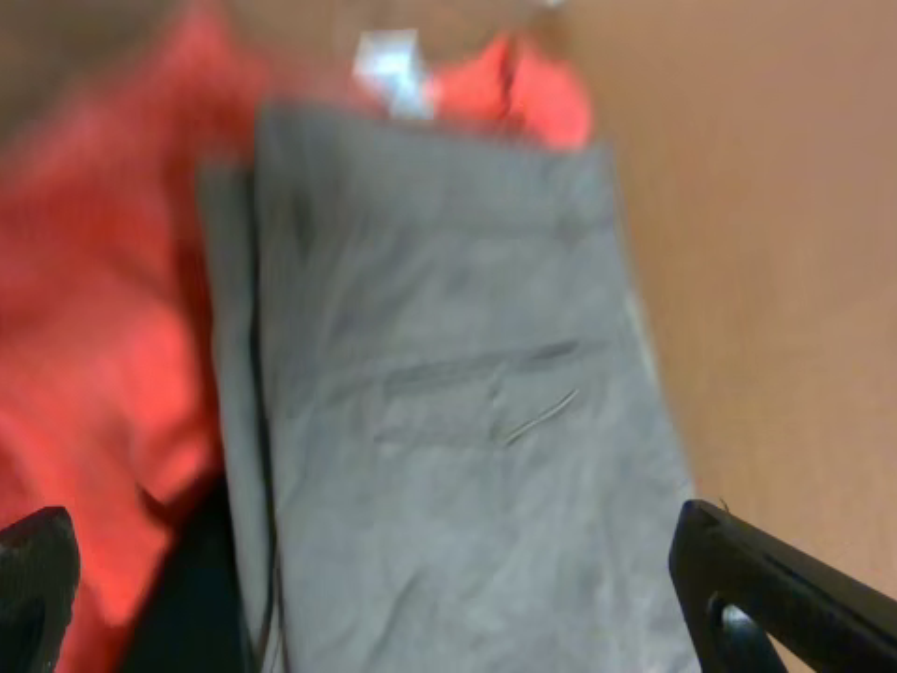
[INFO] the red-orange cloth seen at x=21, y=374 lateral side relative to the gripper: left
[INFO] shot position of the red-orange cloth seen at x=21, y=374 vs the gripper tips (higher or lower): higher
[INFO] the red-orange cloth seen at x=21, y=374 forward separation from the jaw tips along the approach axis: 65 millimeters
